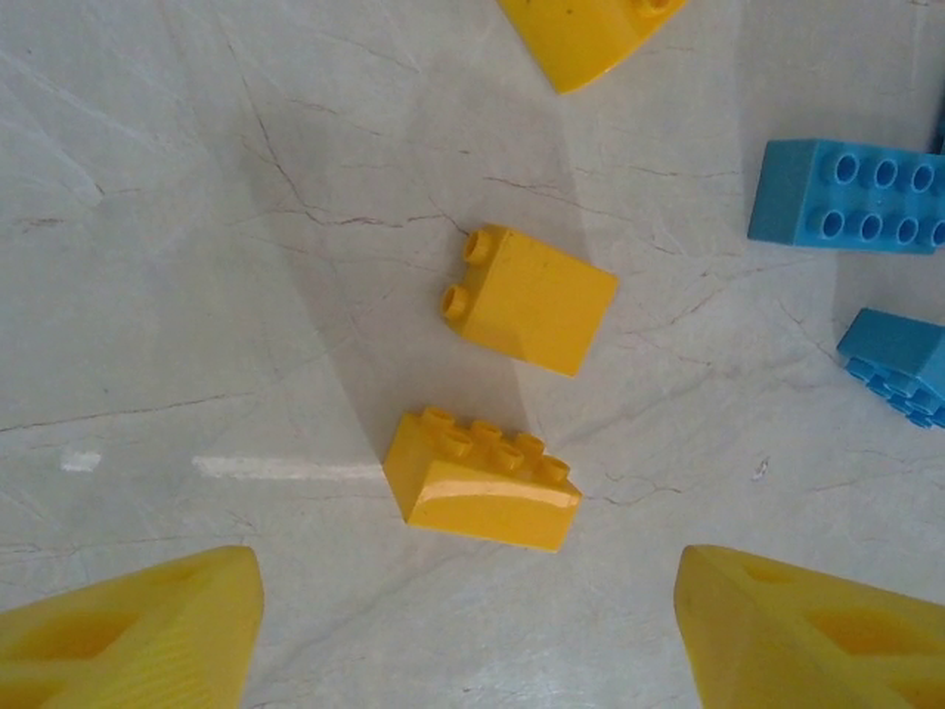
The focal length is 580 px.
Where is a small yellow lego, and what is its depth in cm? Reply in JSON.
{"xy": [470, 480], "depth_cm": 14.9}
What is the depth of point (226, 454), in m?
0.16
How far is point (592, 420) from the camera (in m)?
0.20
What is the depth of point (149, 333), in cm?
14.4
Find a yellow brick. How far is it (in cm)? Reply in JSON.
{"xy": [576, 37], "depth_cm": 14.3}
